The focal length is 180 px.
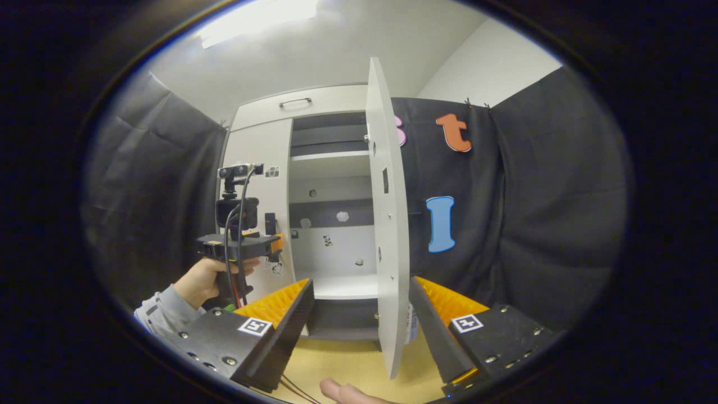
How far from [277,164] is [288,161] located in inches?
1.24

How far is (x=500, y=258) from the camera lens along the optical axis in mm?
713

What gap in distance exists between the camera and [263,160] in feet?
1.521

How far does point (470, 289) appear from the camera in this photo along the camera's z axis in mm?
778

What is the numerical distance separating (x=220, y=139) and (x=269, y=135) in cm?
82.3

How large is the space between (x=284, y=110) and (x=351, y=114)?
0.759 ft

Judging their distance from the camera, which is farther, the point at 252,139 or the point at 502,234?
the point at 502,234

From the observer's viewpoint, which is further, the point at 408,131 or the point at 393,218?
the point at 408,131

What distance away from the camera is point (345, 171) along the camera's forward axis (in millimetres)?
671

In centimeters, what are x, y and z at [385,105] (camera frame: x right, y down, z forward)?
(3.7, -16.6, 22.2)

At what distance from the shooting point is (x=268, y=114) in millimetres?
480

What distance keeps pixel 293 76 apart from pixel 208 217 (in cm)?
164.0

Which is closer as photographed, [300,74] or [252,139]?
[252,139]

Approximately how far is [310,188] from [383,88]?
604 millimetres

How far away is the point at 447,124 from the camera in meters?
0.788

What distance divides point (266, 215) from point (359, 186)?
0.444 meters

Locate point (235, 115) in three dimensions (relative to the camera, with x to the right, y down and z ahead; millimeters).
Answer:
(-477, -396, 479)

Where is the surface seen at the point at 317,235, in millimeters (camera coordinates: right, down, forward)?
(-184, 146, 761)

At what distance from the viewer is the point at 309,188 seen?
761mm

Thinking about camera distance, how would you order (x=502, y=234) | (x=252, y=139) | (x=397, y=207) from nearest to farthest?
(x=397, y=207)
(x=252, y=139)
(x=502, y=234)

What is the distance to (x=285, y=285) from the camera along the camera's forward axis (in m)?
0.437

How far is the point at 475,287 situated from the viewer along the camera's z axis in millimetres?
773

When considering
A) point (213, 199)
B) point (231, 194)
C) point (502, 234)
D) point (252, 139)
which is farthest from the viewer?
point (213, 199)
